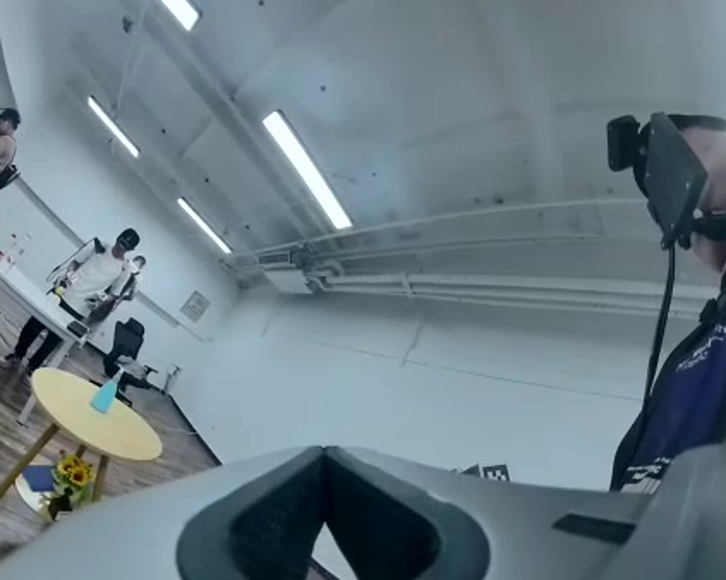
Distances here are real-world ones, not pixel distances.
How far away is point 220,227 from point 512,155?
191.58 inches

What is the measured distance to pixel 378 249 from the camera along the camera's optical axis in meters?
3.652

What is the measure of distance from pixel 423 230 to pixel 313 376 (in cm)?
254.4

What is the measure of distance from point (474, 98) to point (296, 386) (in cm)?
406.3

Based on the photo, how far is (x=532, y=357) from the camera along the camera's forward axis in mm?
2389

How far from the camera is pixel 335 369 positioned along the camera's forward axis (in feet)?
11.083

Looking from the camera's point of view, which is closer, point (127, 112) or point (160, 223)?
point (127, 112)

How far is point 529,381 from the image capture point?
225.2 cm

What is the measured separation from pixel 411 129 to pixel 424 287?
1777mm

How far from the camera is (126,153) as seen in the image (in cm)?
381.2

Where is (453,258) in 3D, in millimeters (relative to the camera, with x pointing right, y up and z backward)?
(1275, 449, -3593)

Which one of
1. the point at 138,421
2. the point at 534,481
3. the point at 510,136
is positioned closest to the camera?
the point at 138,421

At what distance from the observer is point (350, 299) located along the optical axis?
4.231 meters

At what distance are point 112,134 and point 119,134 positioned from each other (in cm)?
144.1

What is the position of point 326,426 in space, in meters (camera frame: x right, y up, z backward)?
(-0.402, -1.633, -2.820)

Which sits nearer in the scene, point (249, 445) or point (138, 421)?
point (138, 421)

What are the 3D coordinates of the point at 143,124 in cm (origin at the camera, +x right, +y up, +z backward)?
(-376.6, 308.2, -323.4)

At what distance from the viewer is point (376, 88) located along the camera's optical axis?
2421 millimetres

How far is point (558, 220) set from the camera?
2.657 meters

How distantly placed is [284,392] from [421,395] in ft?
6.547

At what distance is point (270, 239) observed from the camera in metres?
4.947

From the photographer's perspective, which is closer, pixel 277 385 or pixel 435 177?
pixel 435 177

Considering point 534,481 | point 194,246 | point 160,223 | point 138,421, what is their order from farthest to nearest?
point 194,246, point 160,223, point 534,481, point 138,421
